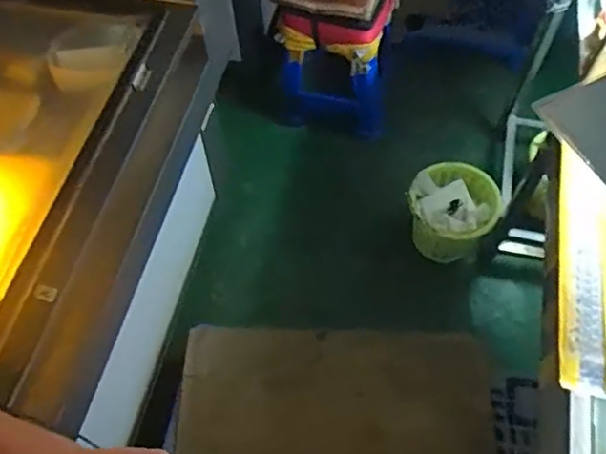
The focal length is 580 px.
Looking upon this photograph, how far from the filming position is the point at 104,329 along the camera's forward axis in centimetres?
99.8

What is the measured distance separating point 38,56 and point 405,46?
1.208m

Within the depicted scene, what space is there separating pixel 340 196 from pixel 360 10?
0.873m

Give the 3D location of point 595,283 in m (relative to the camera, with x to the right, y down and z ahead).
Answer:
(0.479, 0.093, 0.943)

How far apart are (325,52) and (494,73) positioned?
2.271 feet

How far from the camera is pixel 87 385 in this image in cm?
95.9

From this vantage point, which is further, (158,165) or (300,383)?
(300,383)

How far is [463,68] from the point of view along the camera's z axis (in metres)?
1.980

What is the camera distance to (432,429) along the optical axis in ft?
4.693

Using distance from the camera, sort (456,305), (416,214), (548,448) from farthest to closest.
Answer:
(456,305), (416,214), (548,448)

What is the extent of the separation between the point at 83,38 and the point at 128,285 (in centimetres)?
46.8

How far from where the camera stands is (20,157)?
1070 mm

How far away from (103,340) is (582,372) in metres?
0.777

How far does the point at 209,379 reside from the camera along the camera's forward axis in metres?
1.439

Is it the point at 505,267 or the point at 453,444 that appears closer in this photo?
the point at 453,444

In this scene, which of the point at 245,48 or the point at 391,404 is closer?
the point at 391,404

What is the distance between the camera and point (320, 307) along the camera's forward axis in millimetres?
1771

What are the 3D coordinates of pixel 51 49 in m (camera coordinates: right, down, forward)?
(-0.479, -0.339, 1.097)

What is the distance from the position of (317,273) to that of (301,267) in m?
0.054

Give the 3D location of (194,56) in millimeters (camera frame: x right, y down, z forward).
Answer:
(-211, -330, 1119)

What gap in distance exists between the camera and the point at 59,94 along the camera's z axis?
1198mm

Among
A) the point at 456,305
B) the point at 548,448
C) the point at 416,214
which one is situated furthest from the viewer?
the point at 456,305

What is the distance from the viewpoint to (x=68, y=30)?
3.475ft
